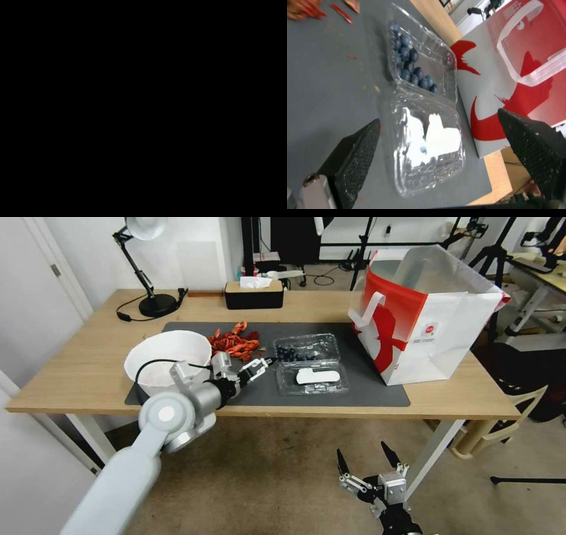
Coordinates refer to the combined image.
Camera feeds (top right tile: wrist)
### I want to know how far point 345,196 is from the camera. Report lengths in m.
It's about 0.071 meters away.

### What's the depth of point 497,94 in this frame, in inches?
Its depth is about 14.5 inches.

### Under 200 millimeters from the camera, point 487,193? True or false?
False.

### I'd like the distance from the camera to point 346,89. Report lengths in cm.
The depth is 15.9 centimeters.

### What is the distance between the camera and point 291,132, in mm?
The camera is 111 millimeters from point 291,132.

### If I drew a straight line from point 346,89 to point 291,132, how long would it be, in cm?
Best guess: 5.9 centimeters.

